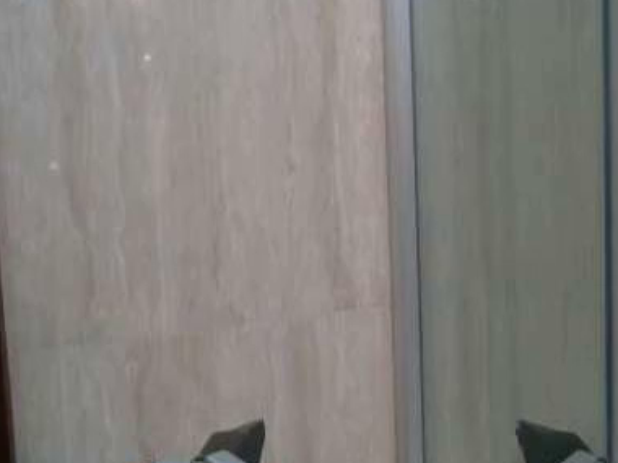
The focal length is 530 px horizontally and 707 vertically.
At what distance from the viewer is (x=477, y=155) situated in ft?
1.934

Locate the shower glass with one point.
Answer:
[573, 189]

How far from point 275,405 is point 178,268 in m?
0.191

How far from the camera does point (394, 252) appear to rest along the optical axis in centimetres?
75.2

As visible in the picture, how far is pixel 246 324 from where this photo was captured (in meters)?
0.726

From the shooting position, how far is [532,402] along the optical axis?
502 mm

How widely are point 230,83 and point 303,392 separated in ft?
1.082

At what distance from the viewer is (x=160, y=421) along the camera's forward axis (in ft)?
2.314

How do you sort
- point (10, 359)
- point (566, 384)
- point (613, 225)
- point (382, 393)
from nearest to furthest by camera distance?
point (613, 225), point (566, 384), point (10, 359), point (382, 393)

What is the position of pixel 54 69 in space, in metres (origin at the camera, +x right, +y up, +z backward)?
(-0.300, 0.145, -0.674)

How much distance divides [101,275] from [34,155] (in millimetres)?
130

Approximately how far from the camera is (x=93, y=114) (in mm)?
684

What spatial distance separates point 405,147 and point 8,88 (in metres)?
0.494

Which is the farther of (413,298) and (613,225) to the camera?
(413,298)

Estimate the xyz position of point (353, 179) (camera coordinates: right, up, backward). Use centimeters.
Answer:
(6.7, 5.6, -75.7)

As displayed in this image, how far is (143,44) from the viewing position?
695 millimetres

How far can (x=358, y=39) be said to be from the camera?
757 mm
